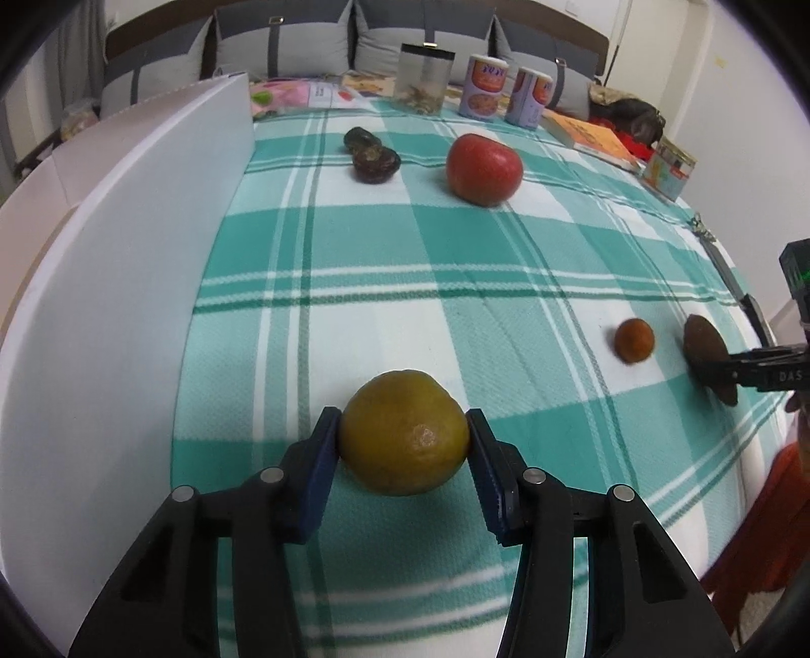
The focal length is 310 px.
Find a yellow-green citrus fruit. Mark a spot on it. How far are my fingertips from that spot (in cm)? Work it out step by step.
Where the fingertips would meet: pixel (400, 416), depth ≈ 13.1 cm
Yellow-green citrus fruit: pixel (404, 433), depth ≈ 9.3 cm
Ahead = object depth - fingertip depth = 9.3 - 13.1 = -3.8 cm
Right of the fingertips ≈ 0.1 cm
Down from the fingertips ≈ -0.4 cm
Straight-line distance = √(ahead² + right² + down²) = √((-3.8)² + 0.1² + (-0.4)²) = 3.8 cm
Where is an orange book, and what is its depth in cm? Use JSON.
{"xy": [593, 138], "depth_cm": 44.7}
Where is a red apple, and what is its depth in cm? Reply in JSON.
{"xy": [484, 170], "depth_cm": 21.6}
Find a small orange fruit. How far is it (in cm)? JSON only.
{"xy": [634, 340], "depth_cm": 16.2}
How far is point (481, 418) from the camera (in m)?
0.107
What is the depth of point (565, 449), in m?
0.139
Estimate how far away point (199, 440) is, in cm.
12.1
